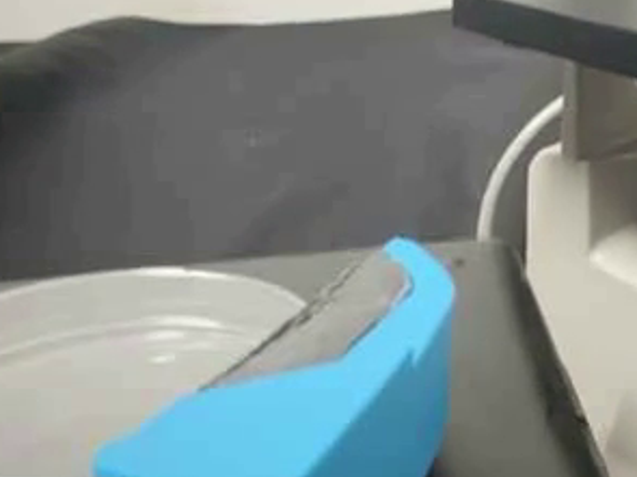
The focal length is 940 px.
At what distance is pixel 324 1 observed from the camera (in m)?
1.00

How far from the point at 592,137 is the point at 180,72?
1.935ft

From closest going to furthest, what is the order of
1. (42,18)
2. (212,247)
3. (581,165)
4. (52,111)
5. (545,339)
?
(545,339)
(581,165)
(212,247)
(52,111)
(42,18)

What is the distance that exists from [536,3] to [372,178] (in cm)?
36.4

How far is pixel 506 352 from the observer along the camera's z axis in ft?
0.66

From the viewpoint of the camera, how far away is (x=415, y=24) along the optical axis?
875 millimetres

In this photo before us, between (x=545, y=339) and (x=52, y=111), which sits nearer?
(x=545, y=339)

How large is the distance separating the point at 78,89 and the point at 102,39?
109mm

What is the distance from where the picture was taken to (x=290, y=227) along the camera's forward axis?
1.808 feet

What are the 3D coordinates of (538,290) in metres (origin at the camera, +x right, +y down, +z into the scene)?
(0.075, 0.018, 0.318)

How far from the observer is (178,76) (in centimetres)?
82.0

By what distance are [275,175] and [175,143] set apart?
4.18 inches

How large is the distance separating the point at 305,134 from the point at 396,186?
117 millimetres

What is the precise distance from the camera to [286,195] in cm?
58.8

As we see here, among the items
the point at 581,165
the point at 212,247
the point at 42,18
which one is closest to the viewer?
the point at 581,165

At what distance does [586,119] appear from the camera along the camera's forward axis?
28.1cm

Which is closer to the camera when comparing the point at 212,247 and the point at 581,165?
the point at 581,165

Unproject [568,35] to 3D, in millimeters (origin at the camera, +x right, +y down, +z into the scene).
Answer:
(60, -49, 219)

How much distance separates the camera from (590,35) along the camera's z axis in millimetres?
214

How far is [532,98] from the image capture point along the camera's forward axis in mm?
655

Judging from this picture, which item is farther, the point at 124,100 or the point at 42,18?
the point at 42,18

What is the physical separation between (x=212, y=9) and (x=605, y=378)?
31.75 inches

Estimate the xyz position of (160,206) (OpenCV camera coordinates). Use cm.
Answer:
(-9.7, -2.1, 59.7)
